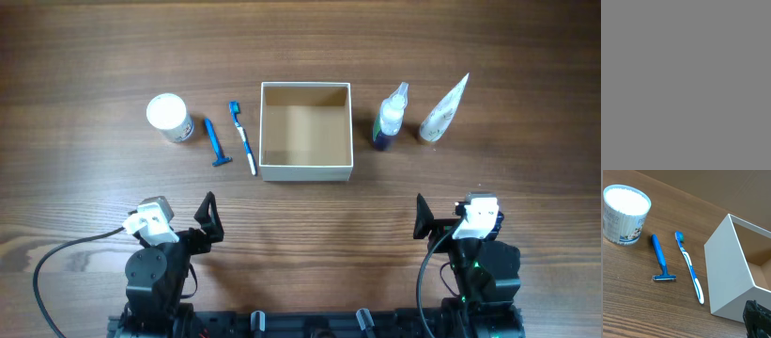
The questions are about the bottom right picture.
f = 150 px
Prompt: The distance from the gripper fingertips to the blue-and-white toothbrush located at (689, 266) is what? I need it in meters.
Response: 0.221 m

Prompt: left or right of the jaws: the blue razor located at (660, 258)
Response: left

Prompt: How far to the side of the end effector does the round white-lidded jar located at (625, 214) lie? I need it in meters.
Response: left 0.073 m

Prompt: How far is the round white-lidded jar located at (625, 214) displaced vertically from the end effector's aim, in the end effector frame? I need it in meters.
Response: up 0.024 m

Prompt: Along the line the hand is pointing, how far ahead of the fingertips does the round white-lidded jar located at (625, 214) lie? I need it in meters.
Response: 0.169 m

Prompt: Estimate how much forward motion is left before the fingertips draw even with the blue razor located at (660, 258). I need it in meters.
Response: 0.185 m

